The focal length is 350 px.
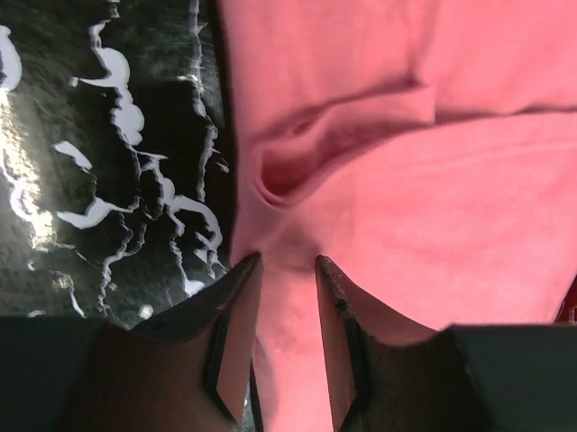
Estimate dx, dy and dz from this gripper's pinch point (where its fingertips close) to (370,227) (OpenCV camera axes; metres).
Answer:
(0.039, -0.016, 0.010)

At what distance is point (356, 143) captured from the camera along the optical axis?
0.14 metres

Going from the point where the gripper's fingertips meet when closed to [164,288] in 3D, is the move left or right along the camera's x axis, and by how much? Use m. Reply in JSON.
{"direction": "left", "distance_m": 0.049}

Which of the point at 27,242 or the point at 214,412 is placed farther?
the point at 27,242

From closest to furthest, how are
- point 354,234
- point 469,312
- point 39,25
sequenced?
point 39,25 < point 354,234 < point 469,312

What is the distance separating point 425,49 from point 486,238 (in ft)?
0.36

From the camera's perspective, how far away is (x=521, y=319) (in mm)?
239

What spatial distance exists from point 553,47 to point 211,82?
0.16 m

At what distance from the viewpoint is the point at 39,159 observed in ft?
0.34

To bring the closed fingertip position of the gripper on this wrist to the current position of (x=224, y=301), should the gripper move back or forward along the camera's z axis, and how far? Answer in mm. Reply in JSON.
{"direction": "back", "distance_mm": 58}

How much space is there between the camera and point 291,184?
140 millimetres

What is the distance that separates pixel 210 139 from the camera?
124mm

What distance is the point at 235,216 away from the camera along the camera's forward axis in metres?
0.14

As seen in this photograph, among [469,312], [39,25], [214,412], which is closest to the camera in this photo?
[214,412]

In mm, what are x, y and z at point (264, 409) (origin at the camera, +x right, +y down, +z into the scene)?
(-14, 102, 187)

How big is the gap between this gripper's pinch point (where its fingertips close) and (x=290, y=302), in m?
0.02

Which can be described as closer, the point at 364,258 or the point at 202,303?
the point at 202,303

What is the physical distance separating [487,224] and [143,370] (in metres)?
0.20

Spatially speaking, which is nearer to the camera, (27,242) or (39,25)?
(39,25)

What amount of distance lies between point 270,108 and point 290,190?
3.3cm

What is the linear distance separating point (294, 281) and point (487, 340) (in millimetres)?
126

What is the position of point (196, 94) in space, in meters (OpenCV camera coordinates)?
(-0.031, -0.042, 0.116)

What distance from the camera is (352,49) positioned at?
0.13 metres

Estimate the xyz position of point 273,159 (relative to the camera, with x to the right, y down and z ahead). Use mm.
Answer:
(-6, -22, 132)

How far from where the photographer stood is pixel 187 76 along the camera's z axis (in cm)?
11.3

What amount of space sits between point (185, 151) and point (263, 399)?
0.14m

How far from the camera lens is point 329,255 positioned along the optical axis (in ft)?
0.52
